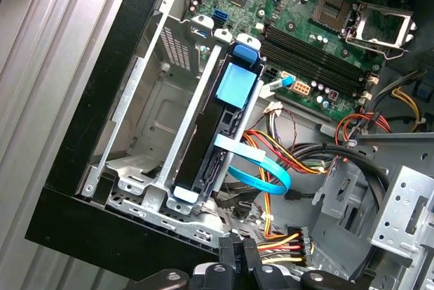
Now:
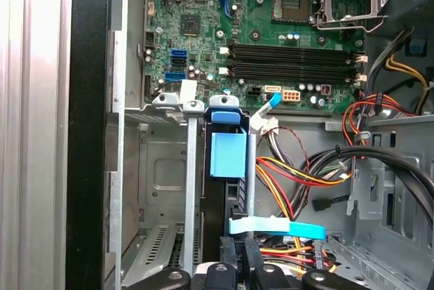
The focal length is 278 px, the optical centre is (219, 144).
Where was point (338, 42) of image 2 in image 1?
[359, 60]
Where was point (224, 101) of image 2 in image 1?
[248, 40]
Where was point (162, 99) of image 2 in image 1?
[200, 20]
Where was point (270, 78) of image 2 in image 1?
[290, 66]
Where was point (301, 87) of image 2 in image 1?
[312, 84]
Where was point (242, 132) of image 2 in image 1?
[253, 73]
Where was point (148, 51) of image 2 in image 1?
[195, 2]
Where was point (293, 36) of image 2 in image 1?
[322, 39]
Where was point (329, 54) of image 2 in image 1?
[347, 66]
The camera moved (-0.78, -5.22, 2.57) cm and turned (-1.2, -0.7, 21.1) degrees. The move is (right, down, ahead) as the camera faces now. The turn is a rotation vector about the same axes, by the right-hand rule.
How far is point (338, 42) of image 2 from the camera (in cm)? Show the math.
Match in image 1: (359, 60)
Lens distortion: small
Corrected for the turn = (359, 60) rotated by (1.2, 0.7, -21.1) degrees = (323, 7)
Parallax in y = 7 - 42 = -35 px
Pixels from centre = 7 - 144 = -137 px
Depth = (focal length * move down - pixels from centre * move ahead) / parallax = (278 * (-5.22) - (-137) * 2.57) / (-35) = (-1451.16 - (-352.09)) / (-35) = -1099.07 / (-35) = 31.4 cm
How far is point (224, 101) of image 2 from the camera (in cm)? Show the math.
Match in image 1: (248, 40)
Lens distortion: small
Corrected for the turn = (248, 40) rotated by (1.2, 0.7, -21.1) degrees = (211, 29)
Parallax in y = 29 - 101 = -72 px
Pixels from centre = 29 - 144 = -115 px
Depth = (focal length * move down - pixels from centre * move ahead) / parallax = (278 * (-5.22) - (-115) * 2.57) / (-72) = (-1451.16 - (-295.55)) / (-72) = -1155.61 / (-72) = 16.1 cm
